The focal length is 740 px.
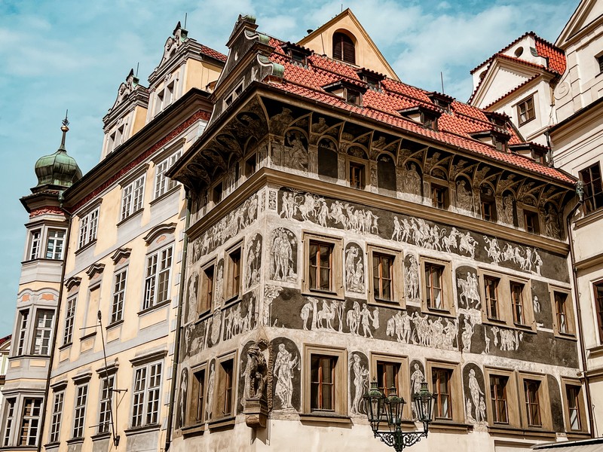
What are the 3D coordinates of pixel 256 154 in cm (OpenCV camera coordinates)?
(-104, -165, 1705)

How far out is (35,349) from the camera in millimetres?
25969

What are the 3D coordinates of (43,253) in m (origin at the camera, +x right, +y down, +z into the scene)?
(-9.52, 1.02, 27.22)

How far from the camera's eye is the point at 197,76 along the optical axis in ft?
74.8

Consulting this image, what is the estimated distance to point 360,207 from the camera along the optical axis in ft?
56.9

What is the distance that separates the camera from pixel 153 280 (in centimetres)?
2083

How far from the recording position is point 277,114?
16.5 metres

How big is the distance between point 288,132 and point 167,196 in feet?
19.3

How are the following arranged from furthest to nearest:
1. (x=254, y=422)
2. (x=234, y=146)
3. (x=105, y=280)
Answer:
1. (x=105, y=280)
2. (x=234, y=146)
3. (x=254, y=422)

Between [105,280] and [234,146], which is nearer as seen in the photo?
[234,146]

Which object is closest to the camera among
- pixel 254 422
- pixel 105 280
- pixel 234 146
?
pixel 254 422

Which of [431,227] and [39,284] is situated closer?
[431,227]

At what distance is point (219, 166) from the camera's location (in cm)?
1897

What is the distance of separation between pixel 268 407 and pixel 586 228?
11.1 meters

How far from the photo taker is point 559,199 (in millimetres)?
21047

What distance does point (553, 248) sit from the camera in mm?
20641

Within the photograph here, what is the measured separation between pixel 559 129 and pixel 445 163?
193 inches

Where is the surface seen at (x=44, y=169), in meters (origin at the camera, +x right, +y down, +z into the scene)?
(-10.19, -2.26, 29.28)

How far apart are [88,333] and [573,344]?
573 inches

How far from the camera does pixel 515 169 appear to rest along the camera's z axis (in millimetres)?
19578

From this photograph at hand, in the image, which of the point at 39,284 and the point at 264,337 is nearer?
the point at 264,337

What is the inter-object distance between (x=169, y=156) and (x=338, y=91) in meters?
6.02

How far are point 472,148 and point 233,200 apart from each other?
6.78 meters
